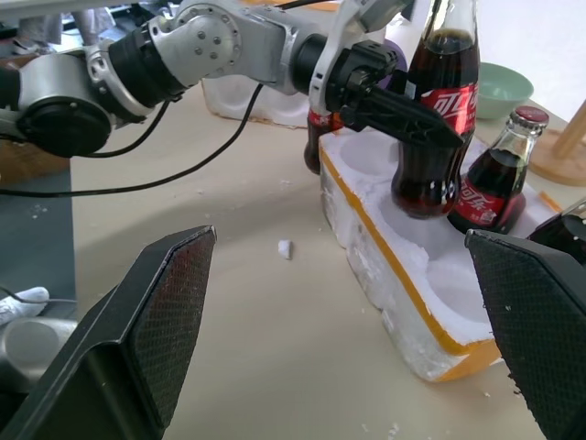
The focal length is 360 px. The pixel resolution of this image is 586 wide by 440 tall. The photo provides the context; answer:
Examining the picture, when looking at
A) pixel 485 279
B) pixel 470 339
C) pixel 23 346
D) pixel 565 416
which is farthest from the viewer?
pixel 23 346

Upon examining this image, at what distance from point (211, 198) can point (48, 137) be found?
0.20m

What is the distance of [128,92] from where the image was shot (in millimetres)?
285

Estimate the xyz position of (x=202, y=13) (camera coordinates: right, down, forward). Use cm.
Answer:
(-6.4, -15.0, 25.9)

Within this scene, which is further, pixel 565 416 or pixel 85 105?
pixel 85 105

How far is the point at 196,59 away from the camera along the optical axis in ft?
0.89

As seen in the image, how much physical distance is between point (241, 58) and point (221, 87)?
0.26m

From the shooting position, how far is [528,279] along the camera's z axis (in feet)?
0.24

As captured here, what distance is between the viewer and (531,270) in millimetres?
73

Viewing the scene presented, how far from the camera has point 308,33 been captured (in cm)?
27.4

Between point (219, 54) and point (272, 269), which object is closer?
point (219, 54)

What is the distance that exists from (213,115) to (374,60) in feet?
1.31

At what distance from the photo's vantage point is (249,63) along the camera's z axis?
0.29 metres

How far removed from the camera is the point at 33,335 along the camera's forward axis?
0.45m

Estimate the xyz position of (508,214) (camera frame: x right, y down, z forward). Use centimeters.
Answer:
(19.8, -0.4, 32.4)

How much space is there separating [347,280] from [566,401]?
1.054 ft

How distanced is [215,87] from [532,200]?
0.43 m

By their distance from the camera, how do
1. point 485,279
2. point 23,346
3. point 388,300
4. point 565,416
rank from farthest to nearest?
point 23,346
point 388,300
point 485,279
point 565,416

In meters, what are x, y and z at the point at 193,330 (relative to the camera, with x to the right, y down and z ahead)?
(-0.022, 0.026, 0.083)

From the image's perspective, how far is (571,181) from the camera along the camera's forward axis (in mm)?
514

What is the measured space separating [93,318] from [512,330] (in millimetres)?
86

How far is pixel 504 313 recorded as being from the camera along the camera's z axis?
0.274 ft
